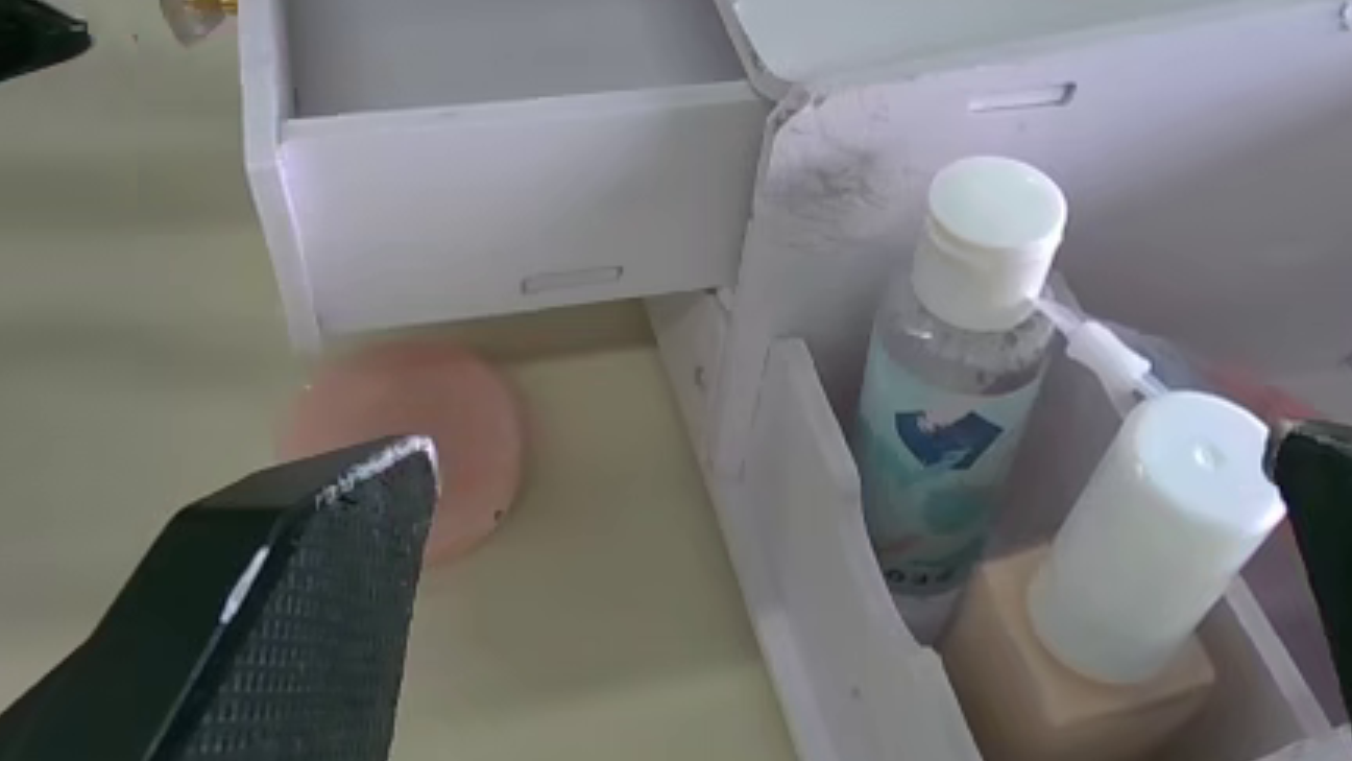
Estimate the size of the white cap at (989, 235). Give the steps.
Actual span: about 2.8 cm
Edge pixels: (966, 330), (1009, 160)
Apparent span = sqrt((1009 - 966)^2 + (330 - 160)^2) = 175 px
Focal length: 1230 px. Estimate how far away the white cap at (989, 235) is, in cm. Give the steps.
Depth = focal length * actual span / apparent span = 1230 * 2.8 / 175 = 19.7 cm
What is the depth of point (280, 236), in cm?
19.5
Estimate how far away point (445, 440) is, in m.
0.283
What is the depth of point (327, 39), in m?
0.260
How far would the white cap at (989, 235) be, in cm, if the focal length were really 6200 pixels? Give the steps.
Depth = focal length * actual span / apparent span = 6200 * 2.8 / 175 = 99.2 cm
